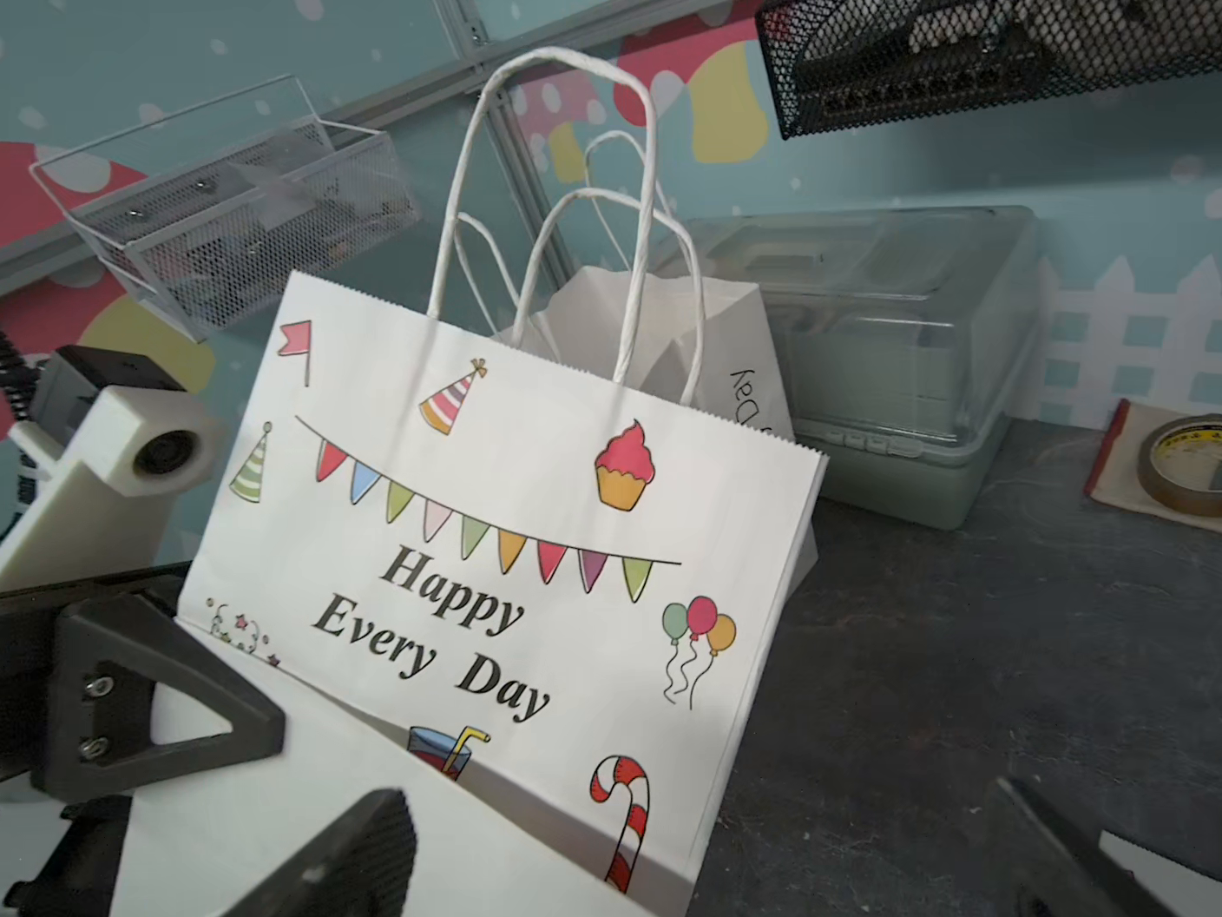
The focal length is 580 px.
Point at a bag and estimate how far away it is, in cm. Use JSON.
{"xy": [499, 548], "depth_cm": 20.2}
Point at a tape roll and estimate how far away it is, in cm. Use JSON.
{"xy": [1211, 428], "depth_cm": 53.2}
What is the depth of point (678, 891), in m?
0.18
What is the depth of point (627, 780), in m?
0.19
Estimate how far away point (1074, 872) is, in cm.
7.5
